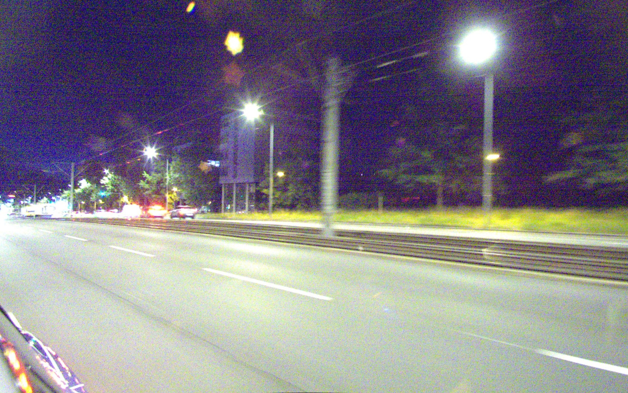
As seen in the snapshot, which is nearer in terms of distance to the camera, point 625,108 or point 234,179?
point 625,108

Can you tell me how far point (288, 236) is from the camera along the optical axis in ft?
44.0

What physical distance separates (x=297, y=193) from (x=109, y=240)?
31970mm

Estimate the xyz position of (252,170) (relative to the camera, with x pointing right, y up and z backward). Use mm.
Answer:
(-10473, 4485, -60305)

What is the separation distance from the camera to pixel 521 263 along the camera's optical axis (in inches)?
313

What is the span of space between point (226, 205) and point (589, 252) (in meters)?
65.3

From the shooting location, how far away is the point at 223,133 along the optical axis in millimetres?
69245

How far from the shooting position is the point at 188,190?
2003 inches

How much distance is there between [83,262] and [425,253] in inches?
361

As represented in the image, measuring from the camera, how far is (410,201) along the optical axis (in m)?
45.8

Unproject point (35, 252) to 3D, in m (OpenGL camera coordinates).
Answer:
(-8.37, -1.70, -9.99)

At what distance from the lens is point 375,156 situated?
227ft

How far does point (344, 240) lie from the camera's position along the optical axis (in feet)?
37.8

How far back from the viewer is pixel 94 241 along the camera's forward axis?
41.0 ft

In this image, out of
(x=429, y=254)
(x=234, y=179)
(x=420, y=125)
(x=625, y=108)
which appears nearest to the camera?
(x=429, y=254)

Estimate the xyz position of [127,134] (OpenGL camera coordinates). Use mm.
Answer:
(-12950, 4215, -23285)

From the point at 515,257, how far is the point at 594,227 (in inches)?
593

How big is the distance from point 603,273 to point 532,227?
15435mm

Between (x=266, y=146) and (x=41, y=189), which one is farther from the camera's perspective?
(x=41, y=189)

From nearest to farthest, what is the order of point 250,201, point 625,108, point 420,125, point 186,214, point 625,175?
point 625,175, point 625,108, point 420,125, point 186,214, point 250,201

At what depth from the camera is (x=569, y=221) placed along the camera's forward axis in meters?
20.5

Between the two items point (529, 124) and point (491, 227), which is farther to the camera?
point (529, 124)

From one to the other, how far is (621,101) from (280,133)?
5024 centimetres
